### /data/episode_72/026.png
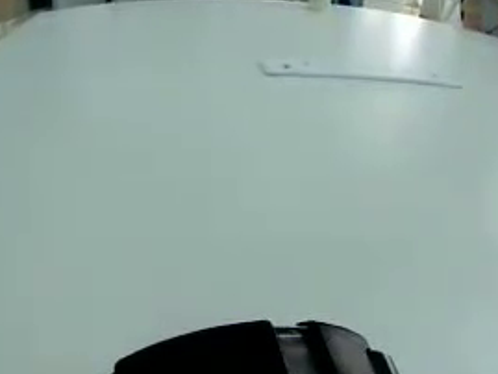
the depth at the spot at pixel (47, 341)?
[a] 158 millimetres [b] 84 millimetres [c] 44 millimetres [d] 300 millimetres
a
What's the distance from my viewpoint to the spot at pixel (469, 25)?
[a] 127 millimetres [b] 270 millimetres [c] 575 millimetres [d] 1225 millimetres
d
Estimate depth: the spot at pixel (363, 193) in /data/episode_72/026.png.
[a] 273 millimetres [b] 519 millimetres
a
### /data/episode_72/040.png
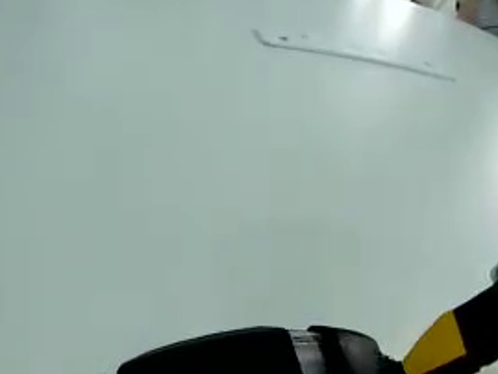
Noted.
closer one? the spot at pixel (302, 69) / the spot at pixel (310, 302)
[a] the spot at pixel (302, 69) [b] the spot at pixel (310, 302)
b
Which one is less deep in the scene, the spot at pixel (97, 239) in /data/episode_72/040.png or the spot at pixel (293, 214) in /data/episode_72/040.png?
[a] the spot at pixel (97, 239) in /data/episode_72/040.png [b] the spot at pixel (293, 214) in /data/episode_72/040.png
a
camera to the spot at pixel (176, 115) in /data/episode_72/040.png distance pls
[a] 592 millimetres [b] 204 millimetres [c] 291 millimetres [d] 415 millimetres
c
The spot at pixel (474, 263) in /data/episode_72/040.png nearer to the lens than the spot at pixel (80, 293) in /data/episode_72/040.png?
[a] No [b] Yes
a
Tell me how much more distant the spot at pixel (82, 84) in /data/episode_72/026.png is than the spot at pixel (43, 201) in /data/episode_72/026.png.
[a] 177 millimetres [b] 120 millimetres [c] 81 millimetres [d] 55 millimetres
a
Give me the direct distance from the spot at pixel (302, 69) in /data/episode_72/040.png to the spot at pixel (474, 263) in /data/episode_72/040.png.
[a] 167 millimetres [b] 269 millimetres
b
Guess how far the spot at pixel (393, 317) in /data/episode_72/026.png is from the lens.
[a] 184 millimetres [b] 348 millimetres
a
